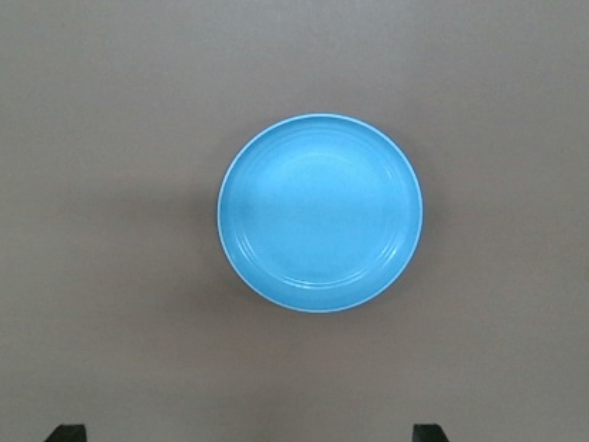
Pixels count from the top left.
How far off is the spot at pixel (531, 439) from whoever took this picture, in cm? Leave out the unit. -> 62.7
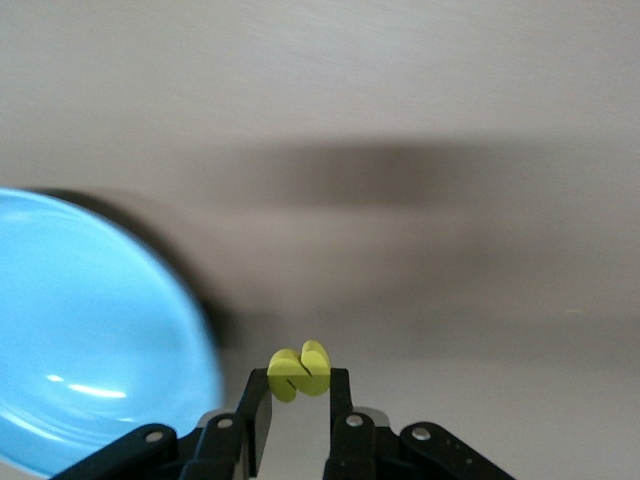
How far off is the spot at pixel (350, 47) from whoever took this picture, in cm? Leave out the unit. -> 16.3
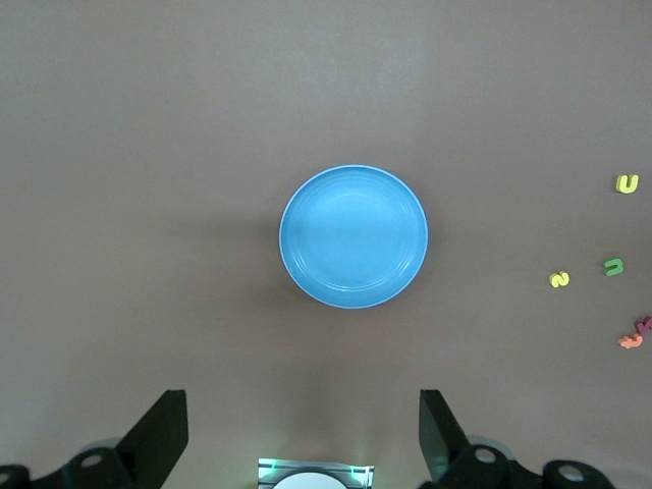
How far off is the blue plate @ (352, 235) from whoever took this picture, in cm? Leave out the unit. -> 54.0
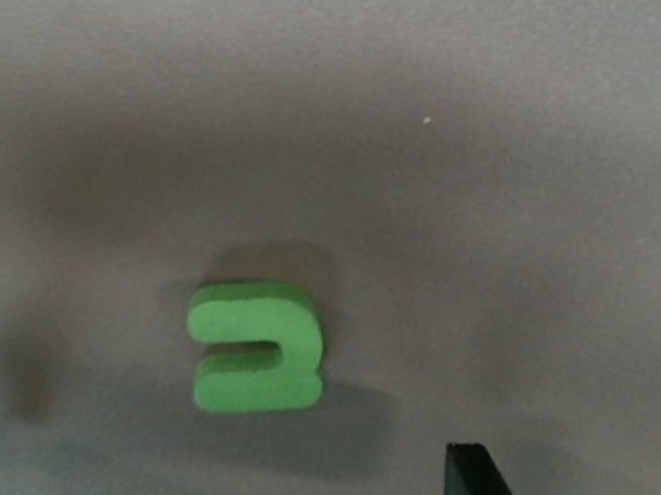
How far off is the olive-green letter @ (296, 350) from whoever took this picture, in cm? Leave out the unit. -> 14.7
